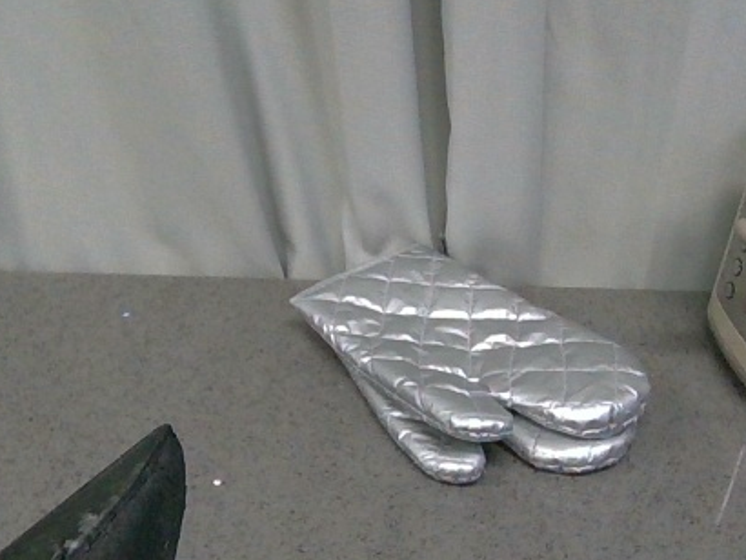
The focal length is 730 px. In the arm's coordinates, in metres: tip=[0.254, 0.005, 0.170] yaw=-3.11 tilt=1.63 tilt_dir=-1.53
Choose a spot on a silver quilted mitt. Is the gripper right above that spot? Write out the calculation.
Silver quilted mitt: at (453, 360)
Where the gripper would land: below the picture
Gap right in the picture ≈ 0.027 m
Gap up in the picture ≈ 0.384 m
Picture right, in the arm's axes = (cos(yaw), sin(yaw)) = (cos(-3.11), sin(-3.11)) = (-1.000, -0.032)
Picture up, in the arm's axes = (-sin(yaw), cos(yaw)) = (0.032, -1.000)
Move = gap right × picture right + gap up × picture up = 0.027 × (-1.000, -0.032) + 0.384 × (0.032, -1.000) = (-0.015, -0.385) m
New position = tip + move = (0.254, 0.005) + (-0.015, -0.385) = (0.239, -0.380) m
Length of the move = √((-0.015)² + (-0.385)²) = 0.385 m
Lined up (within 0.02 m)? 0.385 ≥ 0.02, so no
